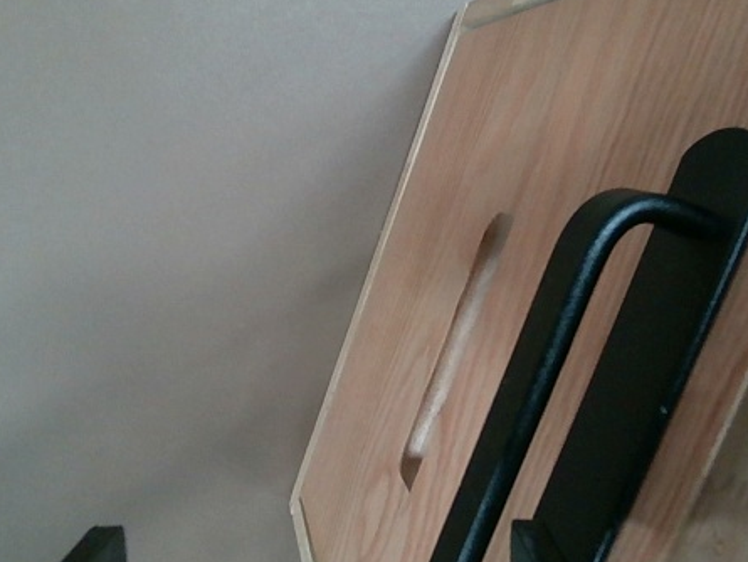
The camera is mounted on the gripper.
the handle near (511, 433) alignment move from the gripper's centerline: Right 0.046 m / up 0.022 m
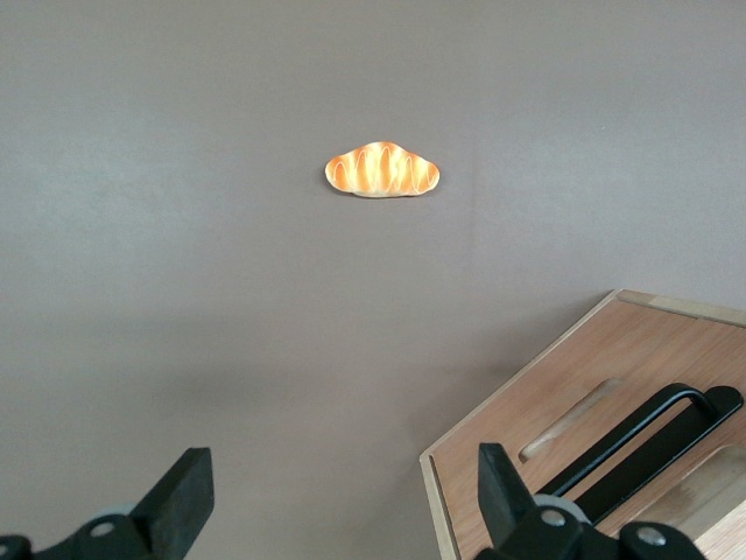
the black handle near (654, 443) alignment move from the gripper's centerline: Right 0.216 m / down 0.089 m
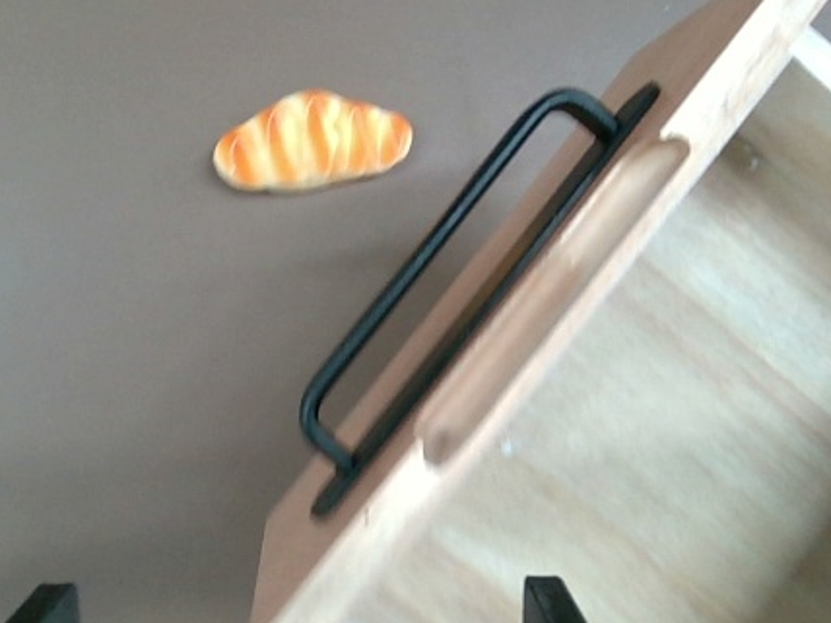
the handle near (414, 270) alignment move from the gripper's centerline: Right 0.036 m / up 0.049 m
